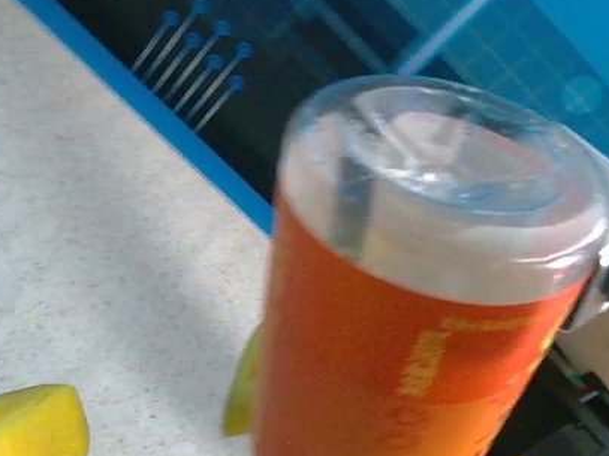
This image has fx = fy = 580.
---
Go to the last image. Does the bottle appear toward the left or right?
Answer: right
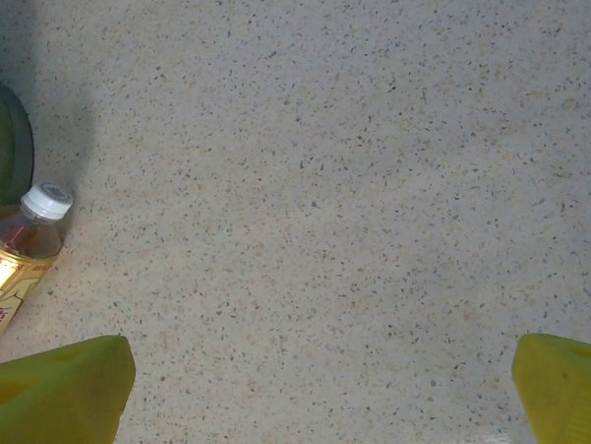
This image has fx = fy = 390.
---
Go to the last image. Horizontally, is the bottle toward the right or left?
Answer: left
